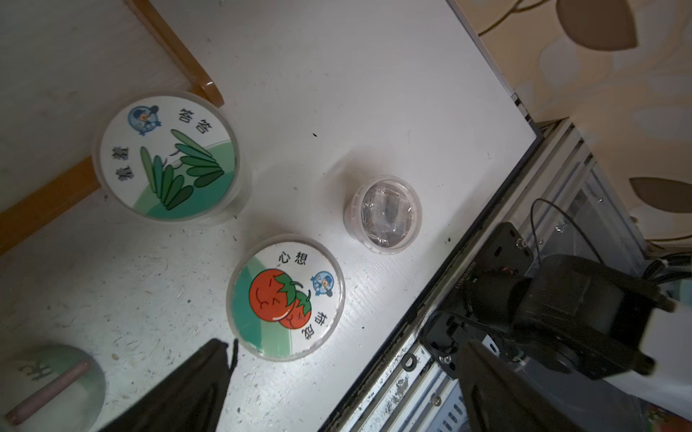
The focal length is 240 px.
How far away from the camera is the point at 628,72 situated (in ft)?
1.051

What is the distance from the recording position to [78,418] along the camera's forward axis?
0.199 meters

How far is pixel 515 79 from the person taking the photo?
41.5 centimetres

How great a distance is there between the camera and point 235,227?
0.787 feet

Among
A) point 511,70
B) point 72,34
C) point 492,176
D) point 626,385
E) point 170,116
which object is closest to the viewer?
point 170,116

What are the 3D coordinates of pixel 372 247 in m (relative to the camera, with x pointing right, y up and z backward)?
(0.024, -0.027, -0.217)

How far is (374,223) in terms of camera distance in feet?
0.719

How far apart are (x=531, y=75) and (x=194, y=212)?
0.516 metres

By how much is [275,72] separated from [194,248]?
189mm

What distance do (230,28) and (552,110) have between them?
49.5 cm

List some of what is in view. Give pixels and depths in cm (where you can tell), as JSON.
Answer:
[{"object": "small clear-lid pot", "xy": [383, 213]}, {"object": "leaf-lid tub", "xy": [166, 157], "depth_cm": 15.3}, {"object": "tomato-lid seed container", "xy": [286, 297], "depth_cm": 16.8}]

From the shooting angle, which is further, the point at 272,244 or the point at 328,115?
the point at 328,115

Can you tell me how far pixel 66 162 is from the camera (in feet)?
0.674

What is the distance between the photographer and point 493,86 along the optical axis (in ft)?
1.148

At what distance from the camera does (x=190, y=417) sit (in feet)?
0.255

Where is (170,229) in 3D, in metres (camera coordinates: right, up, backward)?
(-0.163, -0.012, -0.225)

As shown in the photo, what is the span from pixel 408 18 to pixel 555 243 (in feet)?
1.213

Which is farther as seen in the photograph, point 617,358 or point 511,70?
point 511,70
